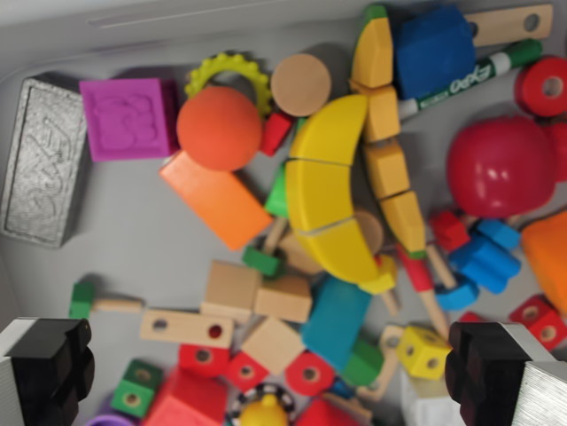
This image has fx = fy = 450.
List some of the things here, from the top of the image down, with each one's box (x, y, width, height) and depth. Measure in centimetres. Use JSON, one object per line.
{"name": "wooden strip with holes", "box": [464, 4, 89, 43], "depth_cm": 35.2}
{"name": "blue wooden block", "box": [393, 5, 83, 94], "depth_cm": 30.9}
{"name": "green Expo marker", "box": [398, 39, 144, 81], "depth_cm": 34.8}
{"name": "yellow green gear ring", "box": [185, 52, 87, 64], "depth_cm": 33.5}
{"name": "purple square block", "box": [80, 78, 99, 84], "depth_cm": 31.4}
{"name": "silver metal bar", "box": [0, 78, 86, 170], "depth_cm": 34.4}
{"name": "orange ball", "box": [177, 87, 85, 84], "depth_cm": 30.3}
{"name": "red toy apple", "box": [447, 116, 111, 102], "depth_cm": 31.5}
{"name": "orange rectangular block", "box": [159, 151, 114, 99], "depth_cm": 36.5}
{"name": "orange rectangular block", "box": [522, 211, 45, 104], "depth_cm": 38.3}
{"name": "blue wooden block", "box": [477, 219, 44, 31], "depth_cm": 36.7}
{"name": "blue wooden block", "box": [449, 233, 72, 61], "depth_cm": 37.0}
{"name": "blue wooden block", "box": [301, 276, 71, 95], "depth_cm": 38.2}
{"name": "blue wooden block", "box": [436, 276, 43, 35], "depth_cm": 38.0}
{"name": "wooden strip with holes", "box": [140, 310, 94, 38], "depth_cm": 41.3}
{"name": "wooden strip with holes", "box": [356, 325, 48, 77], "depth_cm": 43.3}
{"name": "blue wooden block", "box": [328, 377, 27, 22], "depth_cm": 42.9}

